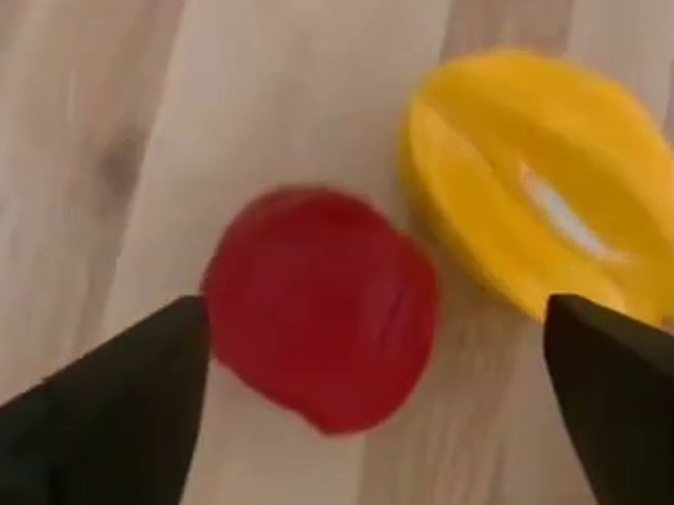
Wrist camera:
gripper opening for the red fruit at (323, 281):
0.059 meters
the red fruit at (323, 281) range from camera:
0.164 meters
